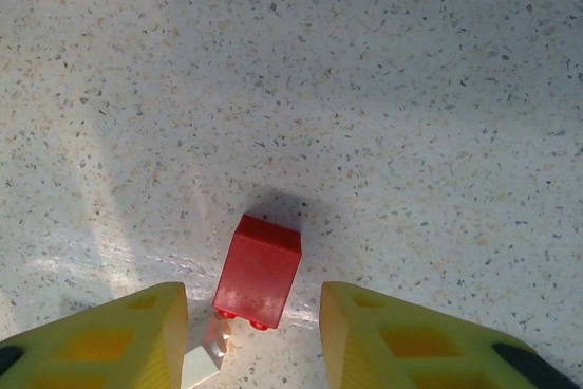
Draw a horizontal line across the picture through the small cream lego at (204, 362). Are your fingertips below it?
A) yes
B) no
B
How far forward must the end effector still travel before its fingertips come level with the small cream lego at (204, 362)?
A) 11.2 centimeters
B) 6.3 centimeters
B
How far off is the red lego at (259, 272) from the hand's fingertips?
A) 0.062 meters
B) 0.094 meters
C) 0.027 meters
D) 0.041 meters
B
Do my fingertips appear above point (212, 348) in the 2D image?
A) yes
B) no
A
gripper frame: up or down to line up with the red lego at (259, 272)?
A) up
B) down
B
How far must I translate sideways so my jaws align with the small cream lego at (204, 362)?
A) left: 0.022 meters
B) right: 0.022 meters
A
